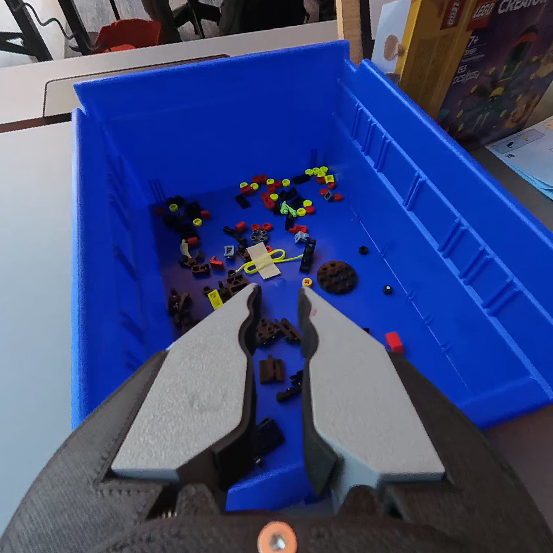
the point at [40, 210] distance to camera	12.9 inches
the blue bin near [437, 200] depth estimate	8.3 inches
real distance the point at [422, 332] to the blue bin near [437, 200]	3.6 inches
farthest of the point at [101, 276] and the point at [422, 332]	The point at [422, 332]
